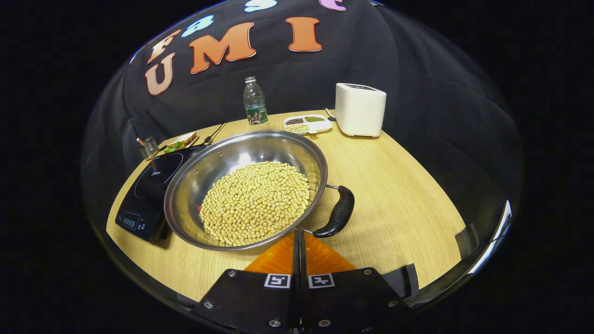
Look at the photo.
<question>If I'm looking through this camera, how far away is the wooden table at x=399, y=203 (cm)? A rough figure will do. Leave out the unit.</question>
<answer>21</answer>
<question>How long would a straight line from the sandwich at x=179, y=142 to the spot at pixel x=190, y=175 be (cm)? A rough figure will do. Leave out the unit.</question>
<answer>32</answer>
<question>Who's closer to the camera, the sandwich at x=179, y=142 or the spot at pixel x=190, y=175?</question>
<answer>spot at pixel x=190, y=175</answer>
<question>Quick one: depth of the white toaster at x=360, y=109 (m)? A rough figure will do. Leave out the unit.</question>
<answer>0.34</answer>
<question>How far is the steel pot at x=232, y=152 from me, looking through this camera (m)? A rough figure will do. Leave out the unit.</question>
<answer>0.30</answer>
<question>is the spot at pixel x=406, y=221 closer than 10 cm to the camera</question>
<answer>No.</answer>
